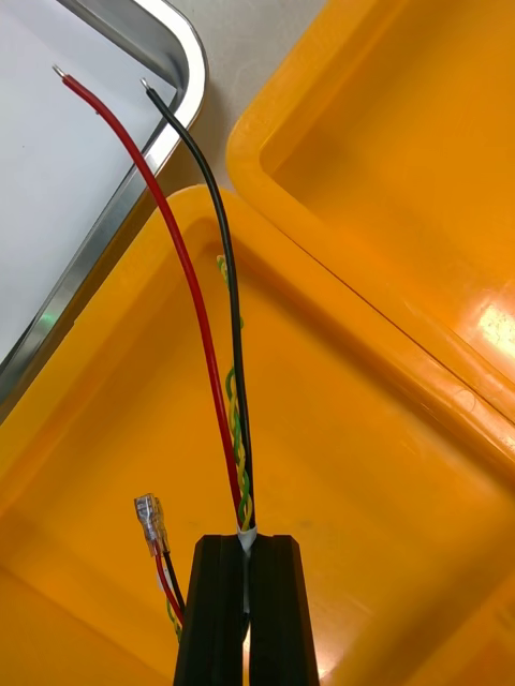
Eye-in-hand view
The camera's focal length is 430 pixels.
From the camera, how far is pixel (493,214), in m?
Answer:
0.255 m
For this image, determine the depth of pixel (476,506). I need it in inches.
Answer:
11.2 in
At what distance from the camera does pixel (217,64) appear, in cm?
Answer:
24.5 cm
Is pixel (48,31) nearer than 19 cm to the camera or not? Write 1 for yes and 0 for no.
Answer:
0
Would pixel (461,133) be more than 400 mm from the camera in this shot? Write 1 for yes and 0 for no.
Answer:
0
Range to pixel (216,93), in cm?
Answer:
24.7 cm
